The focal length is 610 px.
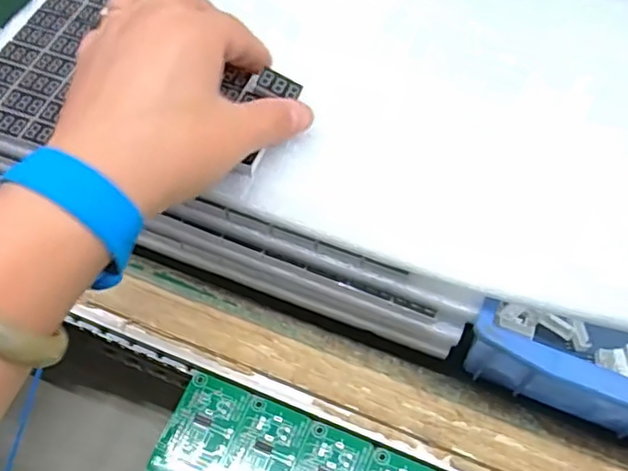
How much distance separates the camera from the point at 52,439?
1.362 ft

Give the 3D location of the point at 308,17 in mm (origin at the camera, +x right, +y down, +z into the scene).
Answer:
(-5, -121, 381)

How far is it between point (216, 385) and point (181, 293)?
0.190ft

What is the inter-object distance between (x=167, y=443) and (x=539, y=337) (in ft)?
0.707

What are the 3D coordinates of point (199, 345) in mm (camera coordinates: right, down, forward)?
(-66, 64, 338)

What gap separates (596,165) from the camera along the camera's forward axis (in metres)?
0.327

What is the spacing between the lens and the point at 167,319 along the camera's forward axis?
345mm

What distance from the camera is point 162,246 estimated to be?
343 mm

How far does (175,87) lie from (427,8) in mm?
203

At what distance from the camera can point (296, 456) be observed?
31.4cm

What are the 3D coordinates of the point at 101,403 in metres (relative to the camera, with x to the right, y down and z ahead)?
(-0.161, 0.128, 0.436)

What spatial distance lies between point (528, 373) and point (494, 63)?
0.179m

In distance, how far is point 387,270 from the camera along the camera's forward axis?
0.299 meters

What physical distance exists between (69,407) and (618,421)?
0.358 meters

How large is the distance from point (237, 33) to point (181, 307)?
14.7 centimetres

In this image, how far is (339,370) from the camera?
332 mm

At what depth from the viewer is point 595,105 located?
351 millimetres

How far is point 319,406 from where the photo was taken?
32.5cm
